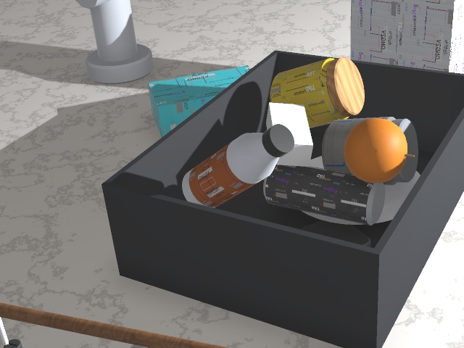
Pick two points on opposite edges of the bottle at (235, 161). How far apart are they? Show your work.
Real size ≈ 4.8 cm
Edge pixels: (225, 146), (251, 185)
Size in the image = √((251 - 225)² + (185 - 146)²) = 47 px
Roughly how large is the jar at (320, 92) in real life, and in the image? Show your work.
Real size ≈ 10.3 cm
Edge pixels: (286, 103), (362, 81)
Size in the image = √((362 - 286)² + (103 - 81)²) = 79 px
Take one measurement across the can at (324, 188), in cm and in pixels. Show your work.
Real size ≈ 5.2 cm
Edge pixels: (319, 214), (328, 169)
Size in the image = √((328 - 319)² + (214 - 169)²) = 46 px
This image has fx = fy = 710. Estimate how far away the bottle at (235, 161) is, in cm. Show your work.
Distance = focal length · real size / size in the image = 710 · 4.8 / 47 = 72.5 cm
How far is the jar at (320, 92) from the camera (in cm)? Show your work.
Distance = focal length · real size / size in the image = 710 · 10.3 / 79 = 92.6 cm
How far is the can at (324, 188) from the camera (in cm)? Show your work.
Distance = focal length · real size / size in the image = 710 · 5.2 / 46 = 80.3 cm
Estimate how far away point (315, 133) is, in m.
1.05
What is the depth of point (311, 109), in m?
0.90
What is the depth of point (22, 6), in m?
1.76
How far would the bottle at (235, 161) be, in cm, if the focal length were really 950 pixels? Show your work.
Distance = focal length · real size / size in the image = 950 · 4.8 / 47 = 97.0 cm
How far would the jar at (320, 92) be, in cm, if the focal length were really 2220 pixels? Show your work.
Distance = focal length · real size / size in the image = 2220 · 10.3 / 79 = 289.4 cm
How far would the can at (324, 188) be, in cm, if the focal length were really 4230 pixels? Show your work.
Distance = focal length · real size / size in the image = 4230 · 5.2 / 46 = 478.2 cm
